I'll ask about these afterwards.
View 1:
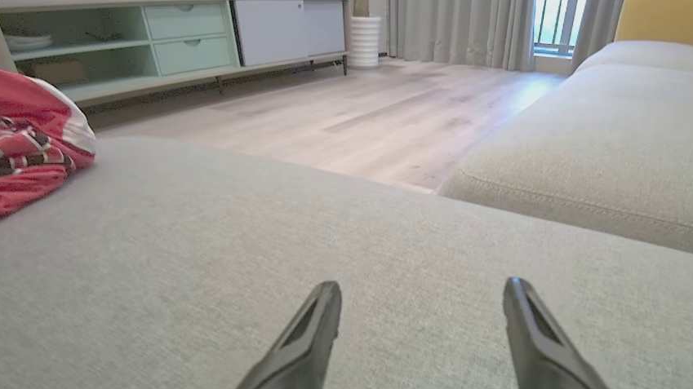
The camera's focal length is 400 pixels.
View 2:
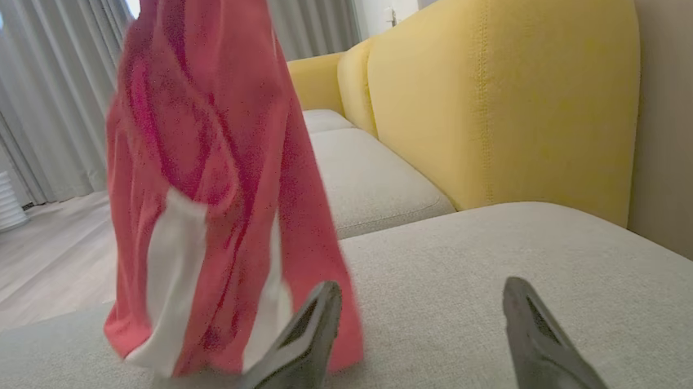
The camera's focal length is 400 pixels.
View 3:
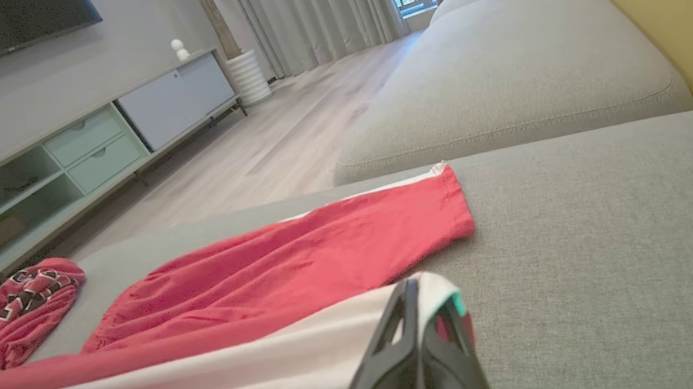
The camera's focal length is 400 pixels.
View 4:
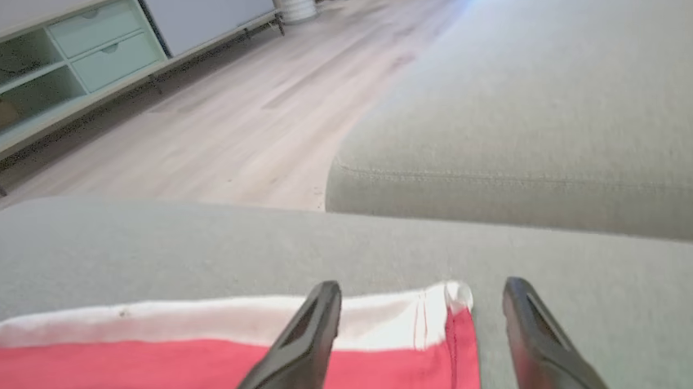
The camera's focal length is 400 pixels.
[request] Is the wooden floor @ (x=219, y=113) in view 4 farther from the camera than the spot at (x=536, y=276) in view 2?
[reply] yes
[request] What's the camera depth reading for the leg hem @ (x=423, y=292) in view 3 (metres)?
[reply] 0.09 meters
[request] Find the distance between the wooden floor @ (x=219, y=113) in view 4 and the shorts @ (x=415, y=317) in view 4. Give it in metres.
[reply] 1.88 meters
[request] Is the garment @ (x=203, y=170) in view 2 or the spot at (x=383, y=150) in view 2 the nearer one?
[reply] the garment @ (x=203, y=170) in view 2
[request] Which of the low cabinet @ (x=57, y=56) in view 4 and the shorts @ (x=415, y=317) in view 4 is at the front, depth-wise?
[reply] the shorts
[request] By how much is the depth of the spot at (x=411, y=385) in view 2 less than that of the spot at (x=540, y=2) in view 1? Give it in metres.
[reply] 3.02 meters
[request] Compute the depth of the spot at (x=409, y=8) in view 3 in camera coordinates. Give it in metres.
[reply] 3.71 meters
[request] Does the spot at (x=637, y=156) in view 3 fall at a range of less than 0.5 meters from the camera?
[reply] yes
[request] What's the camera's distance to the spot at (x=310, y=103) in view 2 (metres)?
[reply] 2.84 meters
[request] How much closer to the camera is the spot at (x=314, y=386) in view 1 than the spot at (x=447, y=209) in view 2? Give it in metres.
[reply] 0.64 meters
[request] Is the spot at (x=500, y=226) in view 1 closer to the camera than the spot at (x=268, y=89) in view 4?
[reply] yes
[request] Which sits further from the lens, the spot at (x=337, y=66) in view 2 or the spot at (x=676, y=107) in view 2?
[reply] the spot at (x=337, y=66) in view 2
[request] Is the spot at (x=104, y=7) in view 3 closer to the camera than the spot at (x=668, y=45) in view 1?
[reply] no
